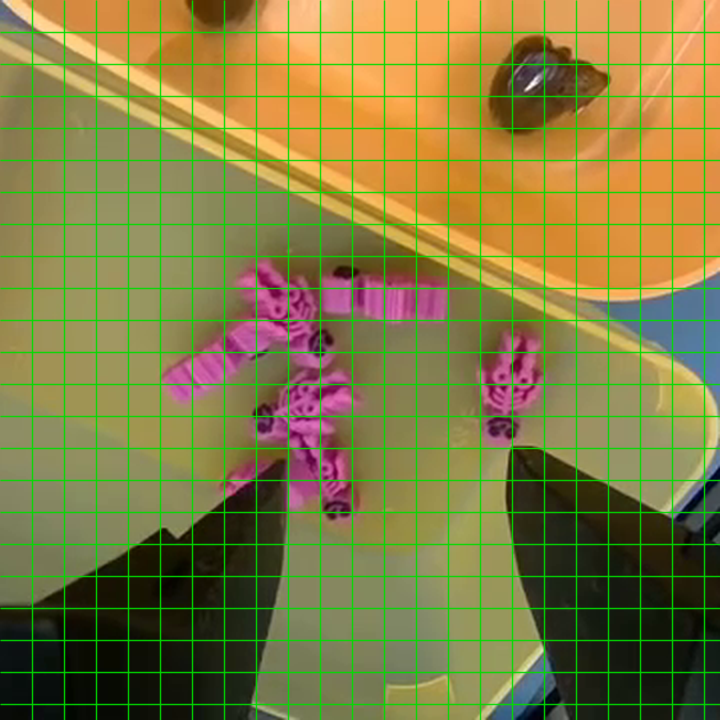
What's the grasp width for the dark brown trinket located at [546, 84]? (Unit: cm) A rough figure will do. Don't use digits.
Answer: two centimetres
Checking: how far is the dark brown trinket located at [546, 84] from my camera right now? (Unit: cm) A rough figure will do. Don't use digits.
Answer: fourteen centimetres
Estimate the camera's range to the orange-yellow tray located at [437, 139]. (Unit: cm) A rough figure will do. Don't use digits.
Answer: sixteen centimetres
